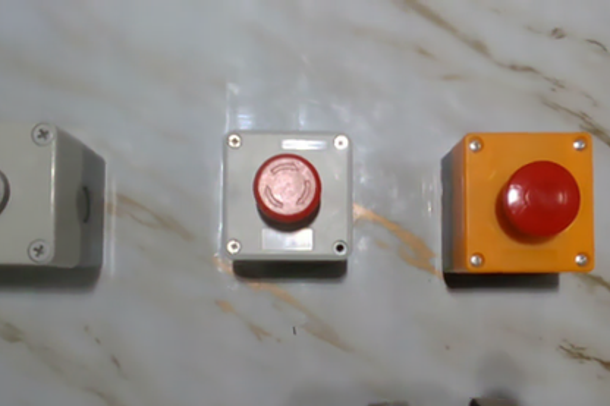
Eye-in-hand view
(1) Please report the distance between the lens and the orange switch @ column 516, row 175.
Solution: Around 13.8 in.
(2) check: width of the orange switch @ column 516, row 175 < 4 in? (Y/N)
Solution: Y.
